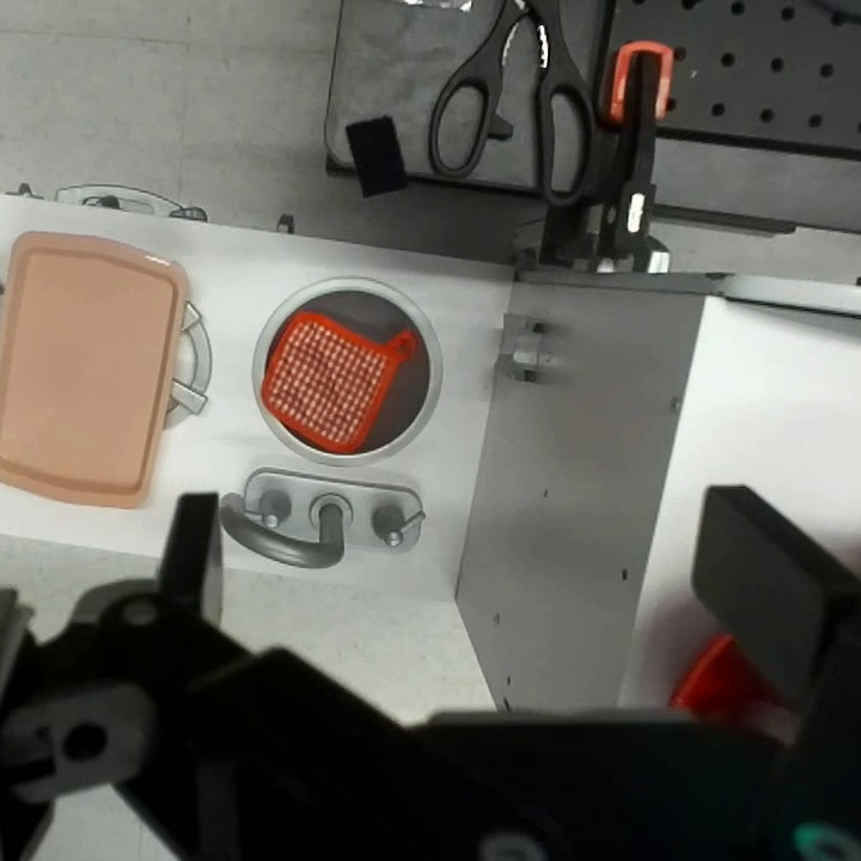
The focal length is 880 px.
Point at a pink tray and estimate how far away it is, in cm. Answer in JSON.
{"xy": [84, 371], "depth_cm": 75.8}
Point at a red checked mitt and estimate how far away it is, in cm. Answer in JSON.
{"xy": [330, 382], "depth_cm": 79.5}
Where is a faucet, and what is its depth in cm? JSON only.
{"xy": [329, 524], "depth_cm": 73.4}
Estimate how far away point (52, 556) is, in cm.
132.0
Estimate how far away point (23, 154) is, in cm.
120.2
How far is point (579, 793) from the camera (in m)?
0.085
